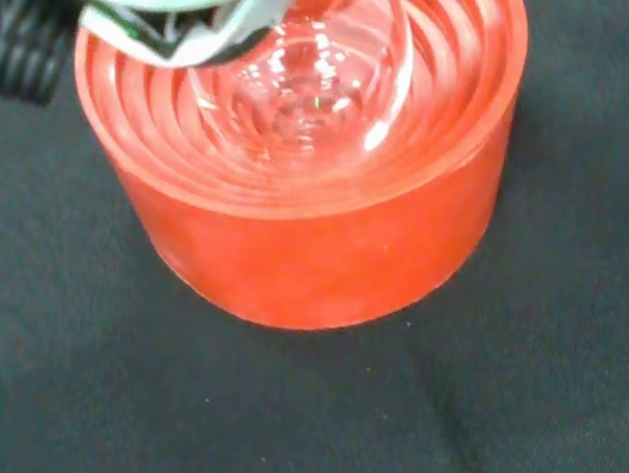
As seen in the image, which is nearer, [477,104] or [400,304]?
[477,104]

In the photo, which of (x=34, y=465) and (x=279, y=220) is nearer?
(x=279, y=220)

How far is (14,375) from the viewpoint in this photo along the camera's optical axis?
203 millimetres

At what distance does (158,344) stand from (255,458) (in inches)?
1.46

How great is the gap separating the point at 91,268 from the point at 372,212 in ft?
0.279

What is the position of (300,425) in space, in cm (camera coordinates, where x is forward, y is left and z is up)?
(19.1, 0.3, -4.2)

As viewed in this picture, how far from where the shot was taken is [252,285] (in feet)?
0.616

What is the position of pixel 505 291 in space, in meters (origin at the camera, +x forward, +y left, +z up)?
(0.204, -0.045, -0.013)

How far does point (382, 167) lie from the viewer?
0.592 feet

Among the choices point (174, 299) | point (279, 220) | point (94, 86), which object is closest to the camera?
point (279, 220)

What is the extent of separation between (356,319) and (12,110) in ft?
0.384

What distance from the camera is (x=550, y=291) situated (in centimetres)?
20.3

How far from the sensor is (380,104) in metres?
0.189

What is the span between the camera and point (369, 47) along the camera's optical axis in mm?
183

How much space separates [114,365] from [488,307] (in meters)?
0.088

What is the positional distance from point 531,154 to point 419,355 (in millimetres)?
64

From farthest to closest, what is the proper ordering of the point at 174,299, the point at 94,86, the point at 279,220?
the point at 174,299, the point at 94,86, the point at 279,220

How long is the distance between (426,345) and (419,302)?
0.011 meters

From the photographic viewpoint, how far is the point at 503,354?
196 mm

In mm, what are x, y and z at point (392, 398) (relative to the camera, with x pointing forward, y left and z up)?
(193, -17, -36)

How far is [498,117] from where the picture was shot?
17.1cm

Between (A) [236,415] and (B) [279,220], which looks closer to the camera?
(B) [279,220]

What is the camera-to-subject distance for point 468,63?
0.188 m
